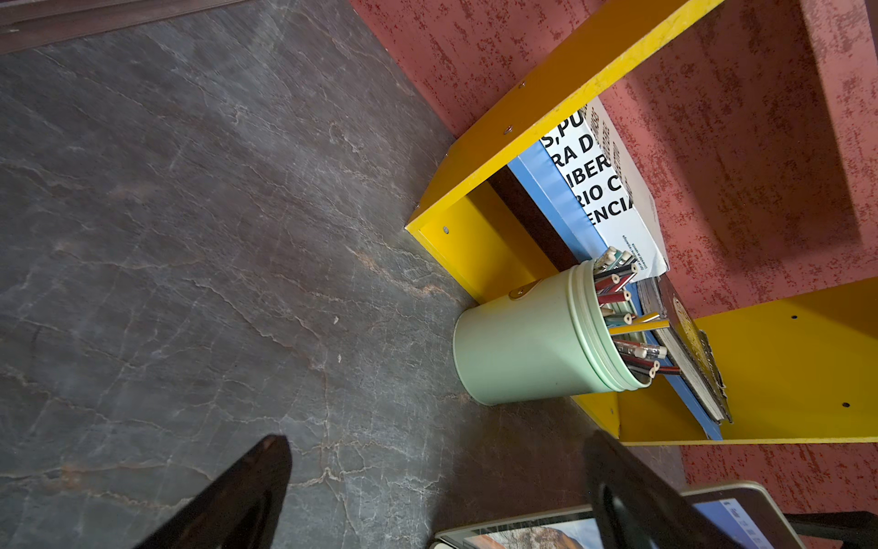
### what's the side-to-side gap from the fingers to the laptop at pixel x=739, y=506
right by 13.1 cm

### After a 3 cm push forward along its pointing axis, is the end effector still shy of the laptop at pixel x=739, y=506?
no

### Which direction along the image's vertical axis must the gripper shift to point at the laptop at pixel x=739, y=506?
down

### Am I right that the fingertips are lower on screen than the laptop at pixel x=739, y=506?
no

